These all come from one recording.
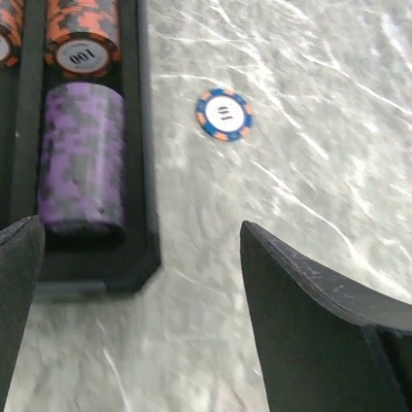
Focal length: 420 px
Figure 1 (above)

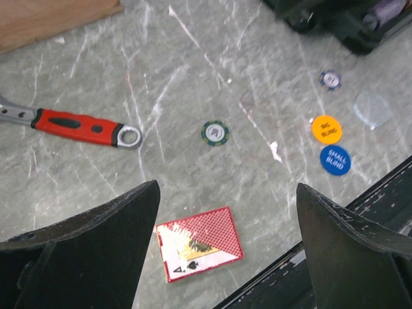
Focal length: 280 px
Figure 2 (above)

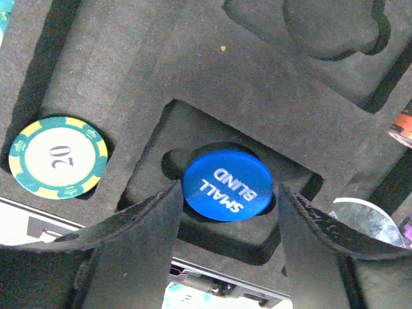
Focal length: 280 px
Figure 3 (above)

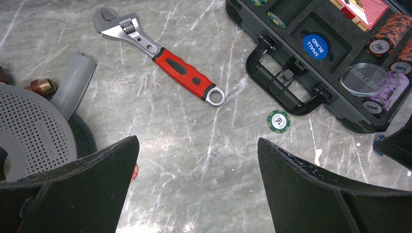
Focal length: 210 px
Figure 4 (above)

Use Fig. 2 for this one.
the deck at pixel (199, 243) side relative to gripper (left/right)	left
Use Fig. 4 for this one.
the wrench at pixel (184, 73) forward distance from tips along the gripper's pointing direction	7.3 inches
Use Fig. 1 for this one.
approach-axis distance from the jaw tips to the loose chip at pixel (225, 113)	5.4 inches
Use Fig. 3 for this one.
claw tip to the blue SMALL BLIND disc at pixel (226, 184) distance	0.3 inches
